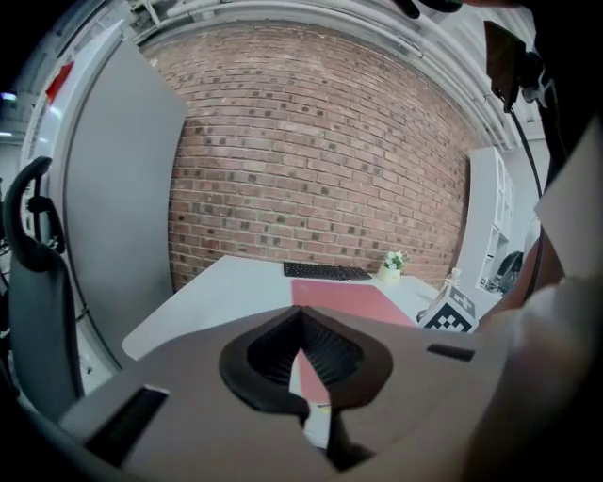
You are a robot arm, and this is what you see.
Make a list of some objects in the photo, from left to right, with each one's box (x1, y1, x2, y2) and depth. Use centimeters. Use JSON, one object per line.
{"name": "black keyboard", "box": [284, 262, 371, 281], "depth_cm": 62.6}
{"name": "pink desk mat", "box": [292, 280, 415, 403], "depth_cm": 47.7}
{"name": "white flower pot", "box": [377, 265, 401, 285], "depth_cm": 66.0}

